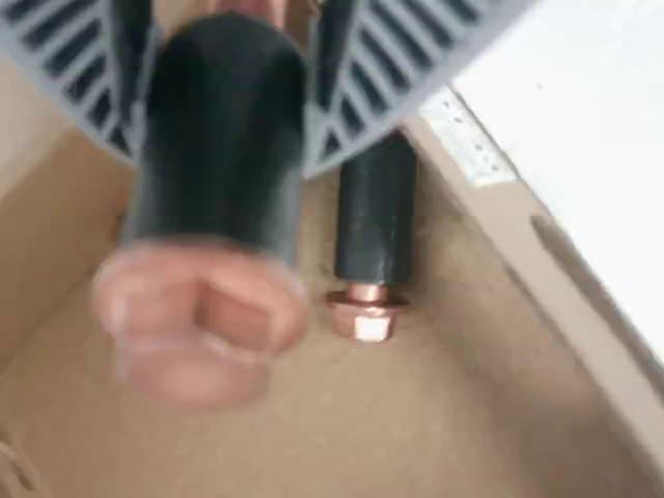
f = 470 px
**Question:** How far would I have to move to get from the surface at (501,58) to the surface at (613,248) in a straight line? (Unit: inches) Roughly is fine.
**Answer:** 6 in

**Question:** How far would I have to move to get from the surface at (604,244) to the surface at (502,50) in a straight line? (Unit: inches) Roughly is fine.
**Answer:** 6 in

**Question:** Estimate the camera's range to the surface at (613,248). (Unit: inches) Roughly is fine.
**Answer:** 12 in

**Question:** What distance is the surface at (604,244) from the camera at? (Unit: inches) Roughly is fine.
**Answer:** 12 in

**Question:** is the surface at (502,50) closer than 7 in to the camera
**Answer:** nope

